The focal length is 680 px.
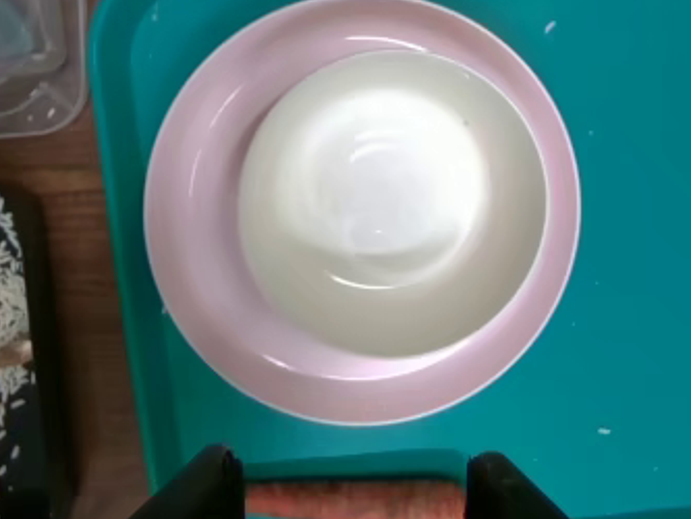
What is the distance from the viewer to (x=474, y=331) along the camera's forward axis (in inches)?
10.85

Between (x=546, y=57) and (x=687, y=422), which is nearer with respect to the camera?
(x=546, y=57)

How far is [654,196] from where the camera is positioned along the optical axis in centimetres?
31.1

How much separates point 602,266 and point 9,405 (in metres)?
0.287

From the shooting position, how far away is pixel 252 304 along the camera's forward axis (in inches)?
11.96

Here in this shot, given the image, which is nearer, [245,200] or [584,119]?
[245,200]

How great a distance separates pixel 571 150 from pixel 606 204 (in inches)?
1.64

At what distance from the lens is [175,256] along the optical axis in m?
0.292

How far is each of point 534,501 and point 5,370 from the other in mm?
299

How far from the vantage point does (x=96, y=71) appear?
0.910ft

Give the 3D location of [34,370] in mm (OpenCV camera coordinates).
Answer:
(-138, 49, 303)

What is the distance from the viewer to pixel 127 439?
328 mm

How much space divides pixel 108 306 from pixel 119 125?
8.4 centimetres

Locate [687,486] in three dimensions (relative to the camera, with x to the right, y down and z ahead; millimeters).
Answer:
(176, 116, 343)

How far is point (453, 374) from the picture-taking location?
312mm

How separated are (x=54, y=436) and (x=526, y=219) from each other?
234 mm

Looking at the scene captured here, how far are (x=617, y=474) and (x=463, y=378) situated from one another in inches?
4.07

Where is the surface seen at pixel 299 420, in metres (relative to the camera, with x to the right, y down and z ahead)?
(-0.022, 0.077, 0.327)

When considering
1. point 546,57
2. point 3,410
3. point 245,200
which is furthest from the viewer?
point 3,410

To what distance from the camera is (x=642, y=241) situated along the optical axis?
31.5 centimetres

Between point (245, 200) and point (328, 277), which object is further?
point (328, 277)

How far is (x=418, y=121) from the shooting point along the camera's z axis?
0.290m

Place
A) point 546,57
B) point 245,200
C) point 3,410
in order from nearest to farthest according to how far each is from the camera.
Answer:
point 245,200
point 546,57
point 3,410
